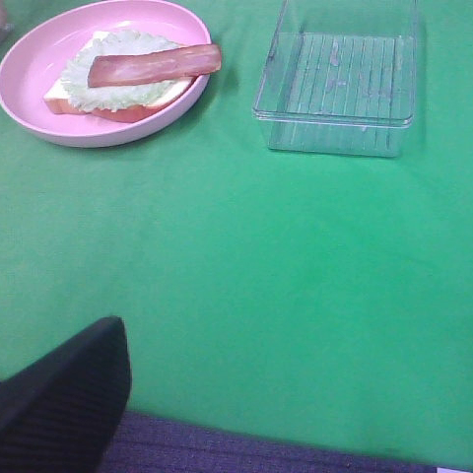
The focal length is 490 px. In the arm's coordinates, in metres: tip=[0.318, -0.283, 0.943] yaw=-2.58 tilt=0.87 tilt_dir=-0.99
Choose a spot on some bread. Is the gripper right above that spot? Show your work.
Bread: pixel (57, 102)
Where the gripper would land: (306, 434)
Offset right in the image ≈ -0.225 m
Offset up in the image ≈ 0.280 m
Image right, in the arm's axes = (cos(yaw), sin(yaw)) = (cos(-2.58), sin(-2.58)) = (-0.846, -0.533)
Image up, in the arm's axes = (-sin(yaw), cos(yaw)) = (0.533, -0.846)
Move = offset right * image right + offset up * image up = -0.225 * (-0.846, -0.533) + 0.280 * (0.533, -0.846) = (0.340, -0.117) m
Goal = tip + move = (0.318, -0.283) + (0.340, -0.117) = (0.658, -0.400) m
Distance to move = sqrt(0.340^2 + (-0.117)^2) = 0.360 m
Lined up (within 0.02 m)? 0.360 >= 0.02, so no
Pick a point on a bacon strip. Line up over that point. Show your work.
Bacon strip: pixel (189, 61)
Where the gripper would land: (306, 434)
Offset right in the image ≈ -0.103 m
Offset up in the image ≈ 0.307 m
Image right, in the arm's axes = (cos(yaw), sin(yaw)) = (cos(-2.58), sin(-2.58)) = (-0.846, -0.533)
Image up, in the arm's axes = (-sin(yaw), cos(yaw)) = (0.533, -0.846)
Move = offset right * image right + offset up * image up = -0.103 * (-0.846, -0.533) + 0.307 * (0.533, -0.846) = (0.251, -0.205) m
Goal = tip + move = (0.318, -0.283) + (0.251, -0.205) = (0.569, -0.488) m
Distance to move = sqrt(0.251^2 + (-0.205)^2) = 0.324 m
Lined up before the move (within 0.02 m)? 0.324 >= 0.02, so no
